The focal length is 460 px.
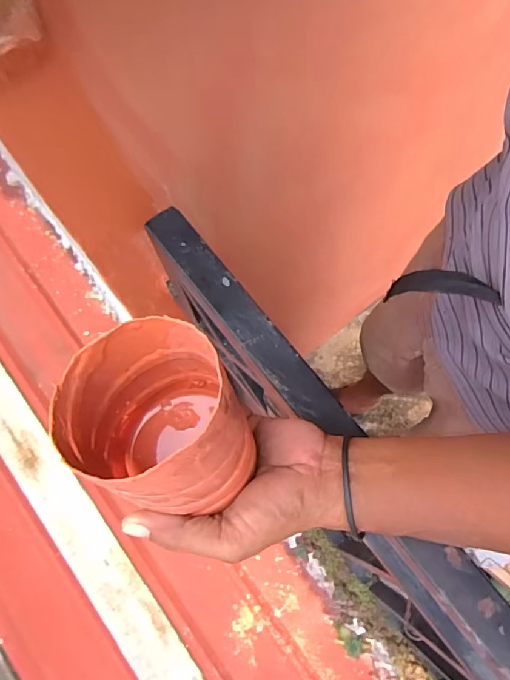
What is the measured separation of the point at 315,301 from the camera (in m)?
1.14

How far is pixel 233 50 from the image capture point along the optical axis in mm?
452

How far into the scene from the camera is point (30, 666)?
158.2cm

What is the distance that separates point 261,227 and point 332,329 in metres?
0.73

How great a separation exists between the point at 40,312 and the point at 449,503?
202.5 cm

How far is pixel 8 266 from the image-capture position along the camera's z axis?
2.04m

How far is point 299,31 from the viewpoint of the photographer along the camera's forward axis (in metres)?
0.48

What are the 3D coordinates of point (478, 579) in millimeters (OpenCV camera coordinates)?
(161, 172, 309)

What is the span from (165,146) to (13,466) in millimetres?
1674

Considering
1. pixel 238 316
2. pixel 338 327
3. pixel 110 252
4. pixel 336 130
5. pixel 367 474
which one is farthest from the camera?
pixel 338 327

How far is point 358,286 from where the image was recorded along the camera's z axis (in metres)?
1.23

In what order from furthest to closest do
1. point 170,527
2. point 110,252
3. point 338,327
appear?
point 338,327 > point 110,252 > point 170,527

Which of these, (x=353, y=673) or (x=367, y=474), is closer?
(x=367, y=474)

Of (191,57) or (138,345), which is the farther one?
(191,57)

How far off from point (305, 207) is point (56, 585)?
1.77m

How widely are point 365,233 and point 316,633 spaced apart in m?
1.38

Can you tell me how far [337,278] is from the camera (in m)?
1.12

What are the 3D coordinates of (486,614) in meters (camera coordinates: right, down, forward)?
(0.163, 0.192, 0.300)

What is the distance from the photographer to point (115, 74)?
1.309 feet

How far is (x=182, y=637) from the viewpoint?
1608mm

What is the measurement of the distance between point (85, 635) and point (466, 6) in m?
2.10

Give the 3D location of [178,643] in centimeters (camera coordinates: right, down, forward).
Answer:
(-27.5, 110.0, 160.2)

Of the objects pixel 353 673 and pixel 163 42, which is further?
pixel 353 673
